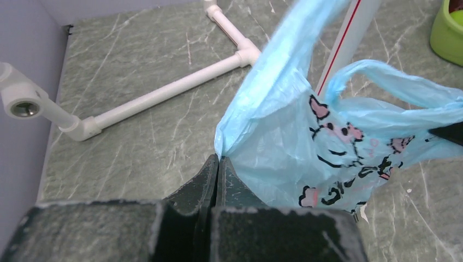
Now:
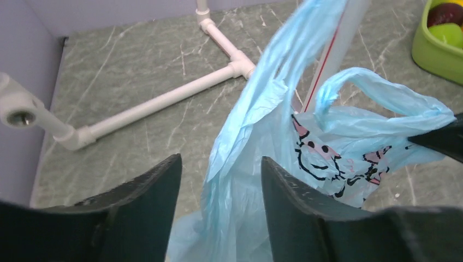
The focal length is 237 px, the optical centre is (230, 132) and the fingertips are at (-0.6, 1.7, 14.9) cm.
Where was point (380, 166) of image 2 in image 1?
[394, 159]
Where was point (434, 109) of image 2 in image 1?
[458, 102]
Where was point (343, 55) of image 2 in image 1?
[358, 41]
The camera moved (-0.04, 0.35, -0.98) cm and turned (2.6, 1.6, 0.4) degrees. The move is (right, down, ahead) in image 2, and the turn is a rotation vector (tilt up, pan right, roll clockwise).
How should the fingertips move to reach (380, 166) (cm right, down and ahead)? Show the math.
In image 1: (394, 159)
Lens distortion: small
With the camera's turn undone = (394, 159) rotated by (-2.6, -1.6, -0.4) degrees = (386, 168)
Shift in x = 386 - 380 = 6 px, too small to triangulate
Depth ~ 23.3 cm
Right of the camera ~ 14.9 cm
Down from the camera ~ 3.4 cm
Offset = (right, down, depth) - fingertips = (14.9, 3.4, 23.3) - (-0.6, 1.7, 14.9) = (15.5, 1.7, 8.4) cm
Would the fingertips close on that exact spot? no
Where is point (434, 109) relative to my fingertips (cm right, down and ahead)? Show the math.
In image 1: (458, 102)
Lens distortion: small
With the camera's turn undone = (458, 102) rotated by (-2.6, -1.6, -0.4) degrees = (444, 112)
Shift in x = 444 - 434 = 10 px
Pixels from centre = 444 - 230 = 214 px
Depth = (focal length * move right - pixels from centre * move ahead) / shift = (237 * (-0.04) - 214 * (-0.98)) / 10 = (-9.48 - (-209.72)) / 10 = 200.24 / 10 = 20.0 cm
Right of the camera ~ 17.5 cm
Down from the camera ~ -1.9 cm
Offset = (right, down, depth) - fingertips = (17.5, -1.9, 20.0) - (-0.6, 1.7, 14.9) = (18.1, -3.6, 5.1) cm
Would the fingertips close on that exact spot? no
